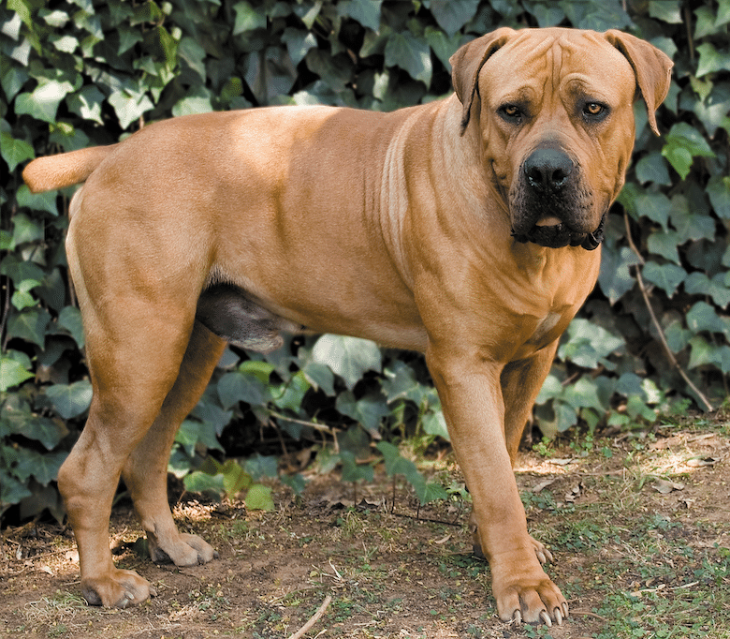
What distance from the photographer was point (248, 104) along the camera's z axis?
368cm

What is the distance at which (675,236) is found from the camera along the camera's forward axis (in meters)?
3.90

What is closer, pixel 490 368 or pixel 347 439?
pixel 490 368

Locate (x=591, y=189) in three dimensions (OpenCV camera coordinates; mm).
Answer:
(592, -340, 2135)

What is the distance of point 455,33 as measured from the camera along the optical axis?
11.9 feet

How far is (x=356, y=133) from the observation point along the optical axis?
2.76 metres

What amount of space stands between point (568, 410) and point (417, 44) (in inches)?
71.4

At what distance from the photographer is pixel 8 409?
3342 mm

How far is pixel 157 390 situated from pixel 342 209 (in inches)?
33.2

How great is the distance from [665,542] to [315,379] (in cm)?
162

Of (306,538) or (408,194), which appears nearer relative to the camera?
(408,194)

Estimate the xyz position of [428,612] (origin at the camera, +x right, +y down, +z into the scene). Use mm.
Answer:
(185, 855, 2381)

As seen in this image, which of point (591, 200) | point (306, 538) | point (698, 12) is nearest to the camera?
point (591, 200)

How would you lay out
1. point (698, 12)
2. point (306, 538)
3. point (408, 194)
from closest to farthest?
1. point (408, 194)
2. point (306, 538)
3. point (698, 12)

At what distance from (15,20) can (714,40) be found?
3.09m

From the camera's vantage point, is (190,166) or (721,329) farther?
(721,329)

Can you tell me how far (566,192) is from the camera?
82.1 inches

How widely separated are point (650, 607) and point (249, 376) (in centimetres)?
196

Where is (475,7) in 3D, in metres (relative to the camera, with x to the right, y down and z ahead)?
(0.49, -1.37, 3.58)

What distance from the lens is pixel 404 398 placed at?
3846 mm

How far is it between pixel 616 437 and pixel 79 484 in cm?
247

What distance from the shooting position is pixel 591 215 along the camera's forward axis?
2.15 m

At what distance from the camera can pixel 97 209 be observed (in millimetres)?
2652
